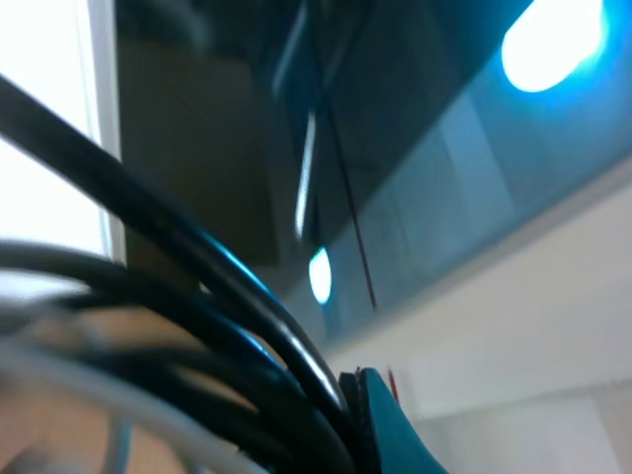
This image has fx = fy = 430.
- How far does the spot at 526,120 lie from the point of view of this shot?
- About 1703 mm.
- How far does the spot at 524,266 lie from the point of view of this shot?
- About 1590 mm.
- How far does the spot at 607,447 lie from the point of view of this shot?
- About 1703 mm.
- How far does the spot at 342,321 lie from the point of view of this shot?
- About 3336 mm.
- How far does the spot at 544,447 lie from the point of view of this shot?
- About 1974 mm.
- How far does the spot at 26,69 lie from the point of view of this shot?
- About 408 mm.
